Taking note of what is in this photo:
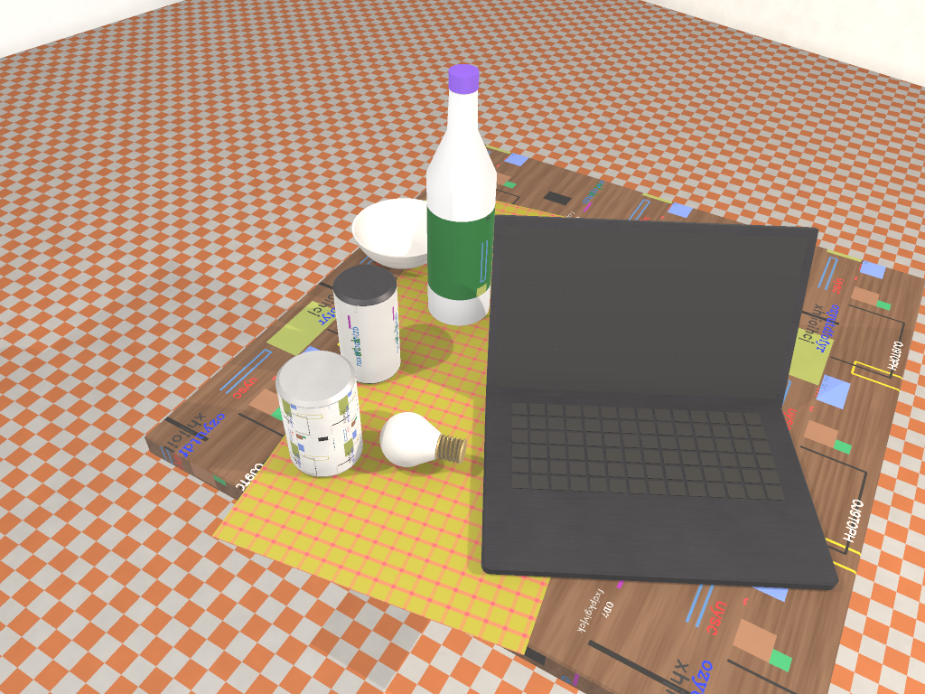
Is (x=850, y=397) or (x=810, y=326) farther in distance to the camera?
(x=810, y=326)

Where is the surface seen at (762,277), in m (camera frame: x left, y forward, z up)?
(-0.303, 0.797, 0.070)

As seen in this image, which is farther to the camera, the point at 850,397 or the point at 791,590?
the point at 850,397

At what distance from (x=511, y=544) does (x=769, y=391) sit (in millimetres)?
335

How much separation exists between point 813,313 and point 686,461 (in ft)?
1.063

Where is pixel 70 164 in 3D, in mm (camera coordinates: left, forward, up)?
(1166, 2356, 542)

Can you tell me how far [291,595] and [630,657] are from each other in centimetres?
84.6

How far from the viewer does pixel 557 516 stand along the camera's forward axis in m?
0.744

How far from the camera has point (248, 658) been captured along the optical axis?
1.285 m

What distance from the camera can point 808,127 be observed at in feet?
8.575

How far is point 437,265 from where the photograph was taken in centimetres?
90.1

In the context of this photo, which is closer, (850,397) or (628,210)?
(850,397)

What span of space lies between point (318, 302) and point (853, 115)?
7.833 feet

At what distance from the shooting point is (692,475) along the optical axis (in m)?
0.781

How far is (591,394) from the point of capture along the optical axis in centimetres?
85.2

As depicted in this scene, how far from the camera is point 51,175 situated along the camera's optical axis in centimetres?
231.1

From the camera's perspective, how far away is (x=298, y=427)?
735mm
